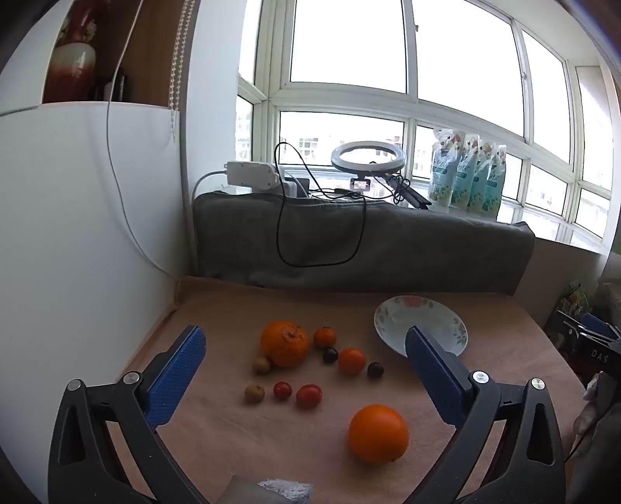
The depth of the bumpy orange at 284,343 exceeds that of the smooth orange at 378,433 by 14 cm.
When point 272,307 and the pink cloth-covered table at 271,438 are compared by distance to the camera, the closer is the pink cloth-covered table at 271,438.
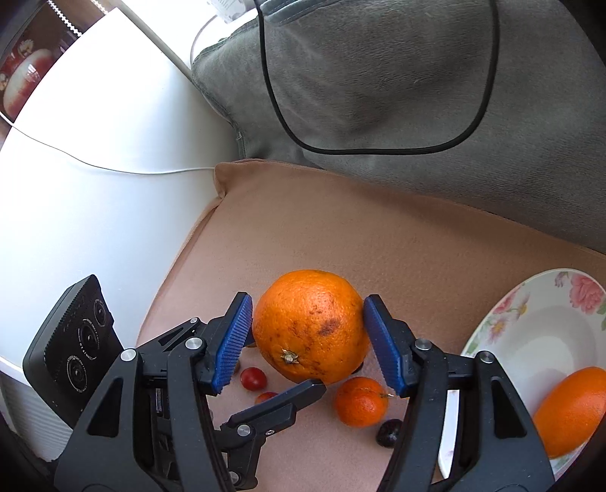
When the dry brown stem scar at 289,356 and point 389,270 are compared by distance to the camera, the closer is the dry brown stem scar at 289,356.
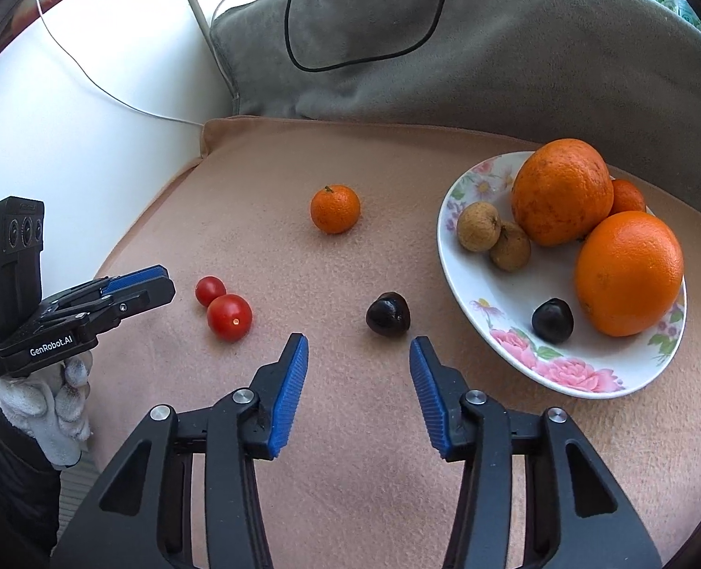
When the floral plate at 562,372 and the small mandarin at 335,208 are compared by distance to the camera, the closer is the floral plate.
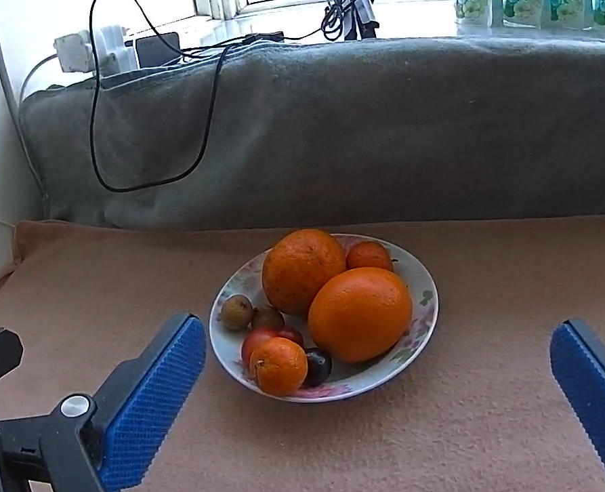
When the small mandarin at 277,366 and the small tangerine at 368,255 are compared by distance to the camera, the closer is the small mandarin.
